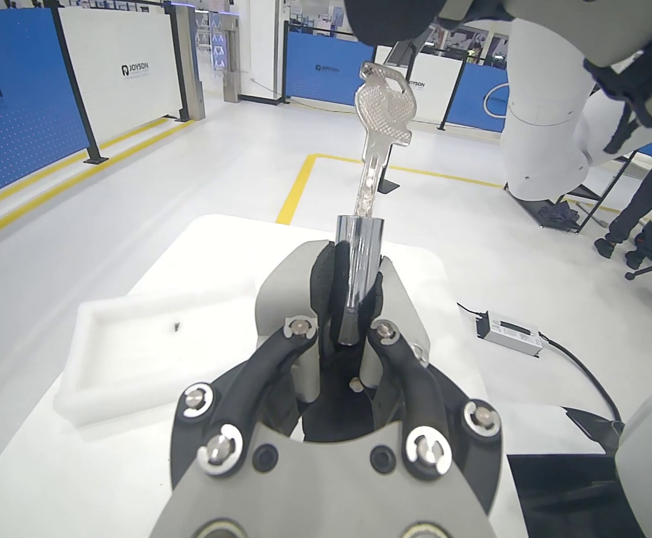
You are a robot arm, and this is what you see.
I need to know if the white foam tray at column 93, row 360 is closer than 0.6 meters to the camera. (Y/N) Y
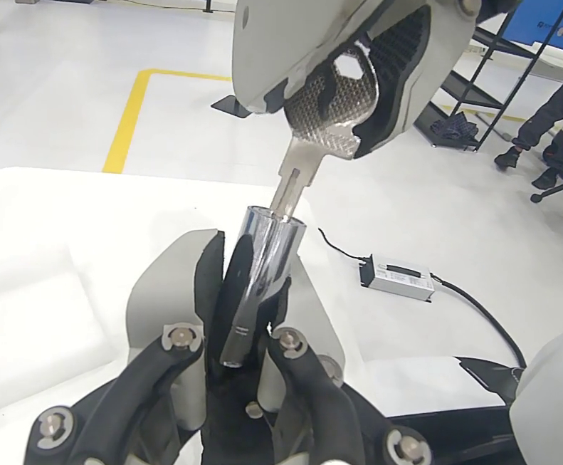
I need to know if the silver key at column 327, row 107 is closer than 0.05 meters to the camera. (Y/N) N
